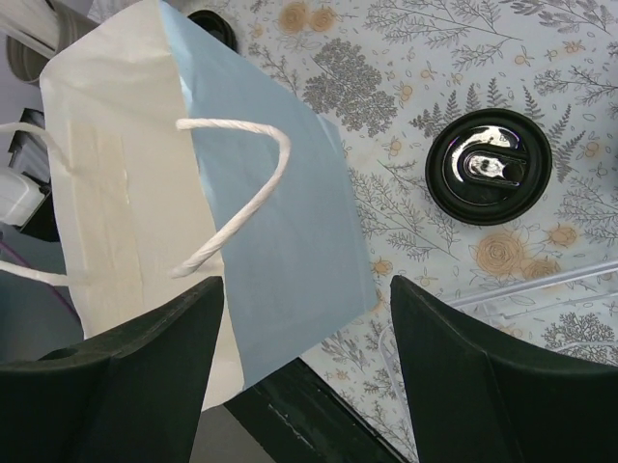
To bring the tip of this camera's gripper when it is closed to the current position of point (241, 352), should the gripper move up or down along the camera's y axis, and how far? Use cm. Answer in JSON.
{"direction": "down", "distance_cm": 3.6}

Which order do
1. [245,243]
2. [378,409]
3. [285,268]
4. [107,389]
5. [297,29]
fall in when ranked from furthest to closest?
[297,29] → [378,409] → [285,268] → [245,243] → [107,389]

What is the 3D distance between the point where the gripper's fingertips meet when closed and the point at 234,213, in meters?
0.069

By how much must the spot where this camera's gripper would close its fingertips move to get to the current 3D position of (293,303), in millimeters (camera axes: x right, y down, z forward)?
(-9, 23, 86)

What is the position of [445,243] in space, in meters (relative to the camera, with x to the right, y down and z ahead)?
(0.141, 0.008, 0.392)

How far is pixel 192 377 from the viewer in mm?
111

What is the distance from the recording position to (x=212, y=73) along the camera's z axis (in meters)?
0.216

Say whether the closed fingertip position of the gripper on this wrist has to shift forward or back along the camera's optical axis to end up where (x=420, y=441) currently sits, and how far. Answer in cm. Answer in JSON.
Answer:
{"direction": "back", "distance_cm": 3.9}

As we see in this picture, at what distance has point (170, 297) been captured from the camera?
0.277 m

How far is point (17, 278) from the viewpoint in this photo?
2.373ft

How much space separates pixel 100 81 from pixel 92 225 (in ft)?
0.325

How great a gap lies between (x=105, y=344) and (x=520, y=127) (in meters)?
0.290

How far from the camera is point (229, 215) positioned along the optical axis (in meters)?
0.195

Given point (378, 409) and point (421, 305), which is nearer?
point (421, 305)

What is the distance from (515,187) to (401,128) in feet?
0.559

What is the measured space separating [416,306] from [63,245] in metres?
0.225

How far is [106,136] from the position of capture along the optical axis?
0.909 ft

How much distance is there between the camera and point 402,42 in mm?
411

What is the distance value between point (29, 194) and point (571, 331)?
1.988 ft

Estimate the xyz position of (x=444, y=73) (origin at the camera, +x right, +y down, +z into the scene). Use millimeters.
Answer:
(141, -169, 392)

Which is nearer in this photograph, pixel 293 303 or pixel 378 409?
pixel 293 303

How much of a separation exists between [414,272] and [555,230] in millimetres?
137

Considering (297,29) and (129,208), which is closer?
(129,208)

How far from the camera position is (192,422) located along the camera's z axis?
0.367 feet

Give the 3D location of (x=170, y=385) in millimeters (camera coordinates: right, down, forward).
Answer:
(-35, 37, 94)

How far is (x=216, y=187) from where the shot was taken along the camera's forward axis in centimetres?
19.4

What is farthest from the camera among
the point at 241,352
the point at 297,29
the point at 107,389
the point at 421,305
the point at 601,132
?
the point at 297,29
